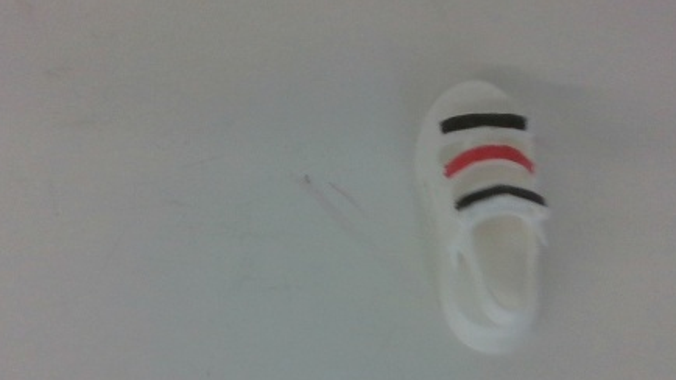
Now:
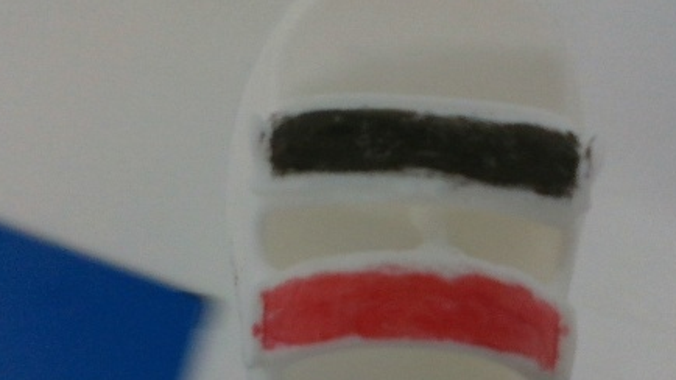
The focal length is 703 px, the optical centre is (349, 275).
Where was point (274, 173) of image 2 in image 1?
moved
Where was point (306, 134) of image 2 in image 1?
moved
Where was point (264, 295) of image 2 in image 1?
moved
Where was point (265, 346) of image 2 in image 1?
moved
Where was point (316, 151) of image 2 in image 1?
moved
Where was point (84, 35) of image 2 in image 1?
out of view
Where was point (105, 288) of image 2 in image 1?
out of view
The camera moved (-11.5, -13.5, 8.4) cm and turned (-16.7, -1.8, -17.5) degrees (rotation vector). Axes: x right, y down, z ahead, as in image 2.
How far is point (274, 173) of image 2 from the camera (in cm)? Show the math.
Match in image 1: it moved, so can't triangulate
Estimated depth ≈ 8.7 cm
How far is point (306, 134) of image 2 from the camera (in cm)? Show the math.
Match in image 1: it moved, so can't triangulate
Estimated depth ≈ 8.7 cm
